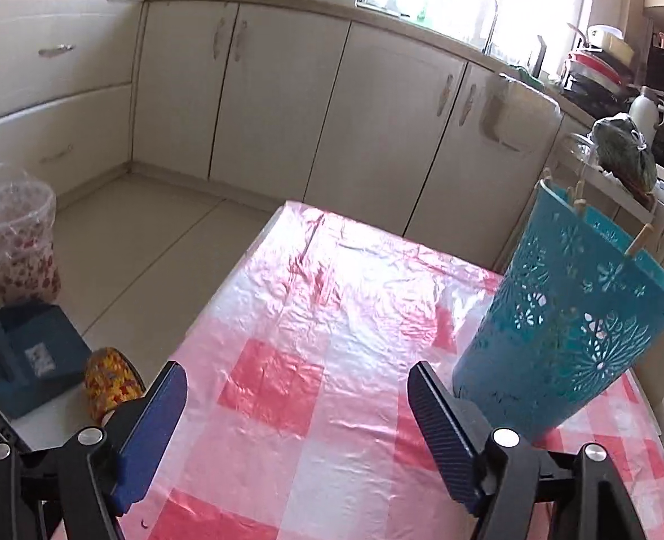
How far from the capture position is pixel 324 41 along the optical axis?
2.936ft

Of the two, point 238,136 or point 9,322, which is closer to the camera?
point 9,322

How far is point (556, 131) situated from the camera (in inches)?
35.52

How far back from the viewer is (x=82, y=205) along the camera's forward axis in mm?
981

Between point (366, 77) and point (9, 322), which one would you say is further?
point (366, 77)

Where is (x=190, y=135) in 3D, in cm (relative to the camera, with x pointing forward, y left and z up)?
(111.7, 50.0, 49.1)

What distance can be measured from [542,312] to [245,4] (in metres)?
1.16

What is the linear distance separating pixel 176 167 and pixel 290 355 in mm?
1206

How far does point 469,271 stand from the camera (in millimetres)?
401

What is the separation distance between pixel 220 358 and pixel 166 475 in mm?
83

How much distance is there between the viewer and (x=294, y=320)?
0.817 feet

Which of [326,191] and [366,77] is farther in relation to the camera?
[326,191]

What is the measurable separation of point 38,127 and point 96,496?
3.561ft

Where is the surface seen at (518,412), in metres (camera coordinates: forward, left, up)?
(0.193, -0.127, -0.093)

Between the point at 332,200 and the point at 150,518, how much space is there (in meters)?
1.13

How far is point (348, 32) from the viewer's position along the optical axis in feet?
2.85

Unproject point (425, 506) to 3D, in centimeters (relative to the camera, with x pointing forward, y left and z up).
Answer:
(16.0, -5.7, -13.3)

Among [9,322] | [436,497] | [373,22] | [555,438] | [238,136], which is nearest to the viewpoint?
[436,497]

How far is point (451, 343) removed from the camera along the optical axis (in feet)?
0.93

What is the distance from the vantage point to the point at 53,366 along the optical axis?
512 mm

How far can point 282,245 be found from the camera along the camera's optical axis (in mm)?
315

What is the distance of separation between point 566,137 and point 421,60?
0.51 meters

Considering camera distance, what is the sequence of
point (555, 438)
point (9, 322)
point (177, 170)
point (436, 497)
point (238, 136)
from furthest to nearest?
point (177, 170) > point (238, 136) > point (9, 322) > point (555, 438) > point (436, 497)
